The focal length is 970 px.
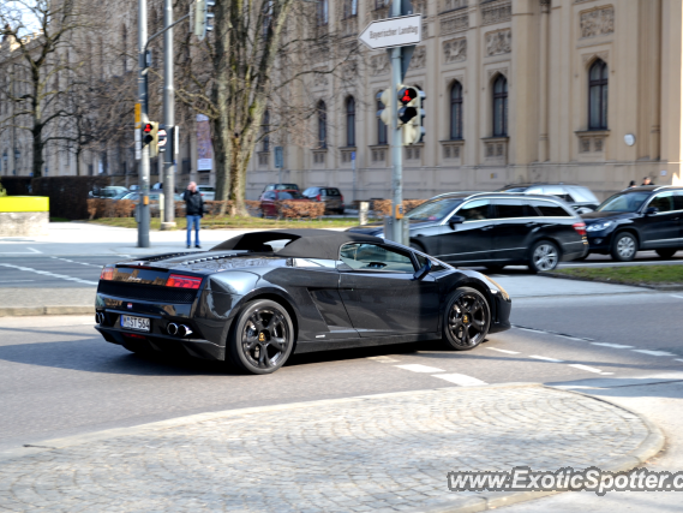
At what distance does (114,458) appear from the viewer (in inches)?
217

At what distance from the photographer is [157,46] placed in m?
40.6

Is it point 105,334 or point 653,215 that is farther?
point 653,215

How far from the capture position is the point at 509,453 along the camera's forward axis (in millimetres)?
5730

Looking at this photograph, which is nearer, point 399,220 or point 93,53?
point 399,220

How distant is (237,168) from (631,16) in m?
15.9

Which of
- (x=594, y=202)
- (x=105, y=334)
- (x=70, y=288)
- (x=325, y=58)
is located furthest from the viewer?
(x=325, y=58)

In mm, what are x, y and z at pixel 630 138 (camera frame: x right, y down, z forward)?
(10716, -4358, 35676)

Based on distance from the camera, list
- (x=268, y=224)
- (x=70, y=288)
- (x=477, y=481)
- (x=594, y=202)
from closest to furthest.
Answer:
(x=477, y=481), (x=70, y=288), (x=594, y=202), (x=268, y=224)

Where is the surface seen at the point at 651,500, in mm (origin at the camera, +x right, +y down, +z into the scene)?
(1619, 1274, 5034)

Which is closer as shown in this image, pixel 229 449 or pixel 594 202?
pixel 229 449

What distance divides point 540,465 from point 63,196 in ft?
136

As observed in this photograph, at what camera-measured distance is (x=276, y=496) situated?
15.9 ft

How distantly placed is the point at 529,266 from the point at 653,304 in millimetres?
5141

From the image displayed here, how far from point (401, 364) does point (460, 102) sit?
1506 inches

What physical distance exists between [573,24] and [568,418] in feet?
114

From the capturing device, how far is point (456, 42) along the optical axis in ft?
151

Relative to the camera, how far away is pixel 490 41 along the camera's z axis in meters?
43.7

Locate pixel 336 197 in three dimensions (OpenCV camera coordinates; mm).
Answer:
(-240, -2953, 48539)

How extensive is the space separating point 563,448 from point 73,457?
9.50 feet

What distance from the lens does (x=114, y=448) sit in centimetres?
572

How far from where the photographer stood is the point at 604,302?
14.9 meters

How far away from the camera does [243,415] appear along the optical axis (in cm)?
668
